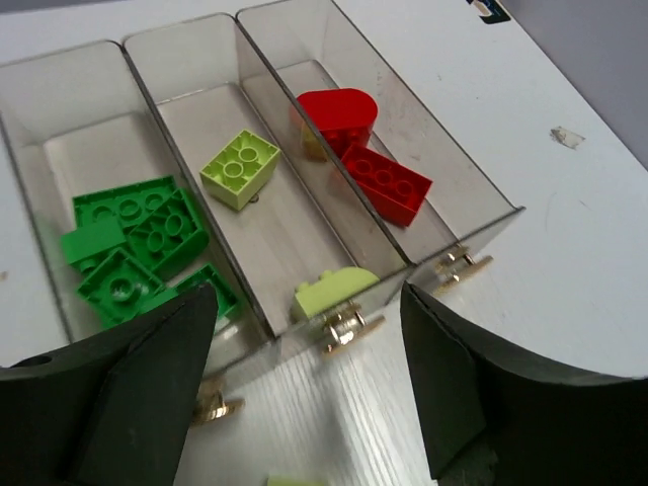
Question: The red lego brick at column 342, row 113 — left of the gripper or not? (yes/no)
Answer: No.

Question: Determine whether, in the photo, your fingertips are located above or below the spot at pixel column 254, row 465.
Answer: Above.

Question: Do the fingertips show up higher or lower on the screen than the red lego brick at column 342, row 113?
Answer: Lower.

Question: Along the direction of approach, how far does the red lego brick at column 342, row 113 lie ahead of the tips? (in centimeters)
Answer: 17.3 centimeters.

